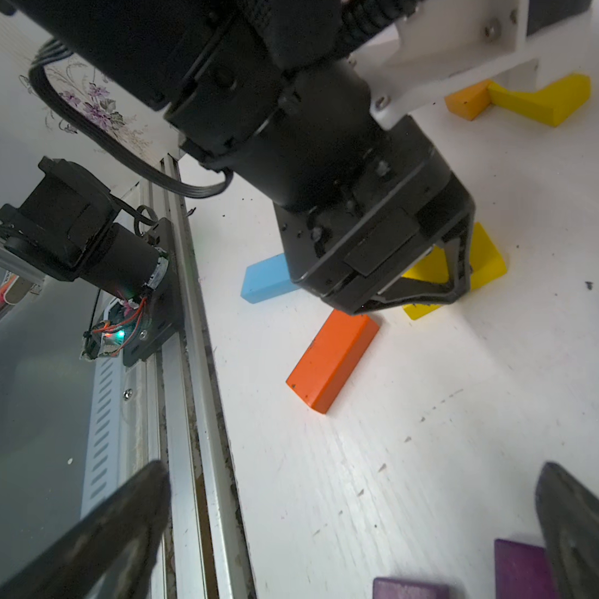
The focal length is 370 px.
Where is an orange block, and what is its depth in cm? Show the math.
Pixel: (321, 373)
Endpoints: (311, 343), (352, 370)
Size in the image = sqrt((352 - 311)^2 + (370 - 343)^2) = 49 px
Actual size: about 3.1 cm
Distance = focal length * actual size / size in the image = 370 * 3.1 / 49 = 23.4 cm
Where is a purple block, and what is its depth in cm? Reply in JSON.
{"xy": [521, 568], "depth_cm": 13.4}
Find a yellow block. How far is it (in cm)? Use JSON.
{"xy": [546, 105], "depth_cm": 23.4}
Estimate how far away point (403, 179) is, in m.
0.126
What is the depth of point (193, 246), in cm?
42.7
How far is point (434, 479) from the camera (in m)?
0.172
